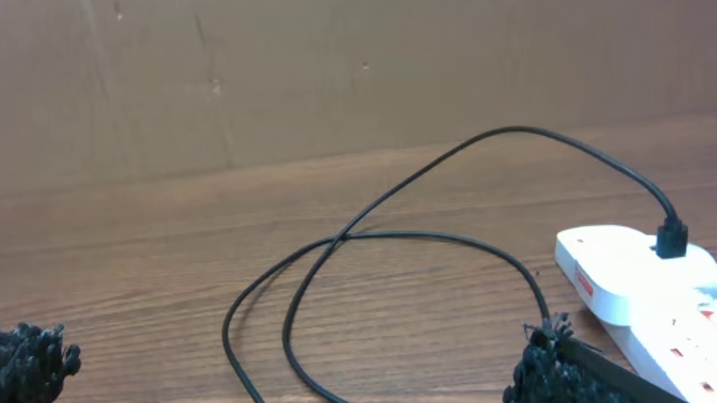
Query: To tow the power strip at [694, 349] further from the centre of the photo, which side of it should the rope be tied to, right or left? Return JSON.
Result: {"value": "right"}
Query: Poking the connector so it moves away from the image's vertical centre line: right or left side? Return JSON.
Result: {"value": "left"}
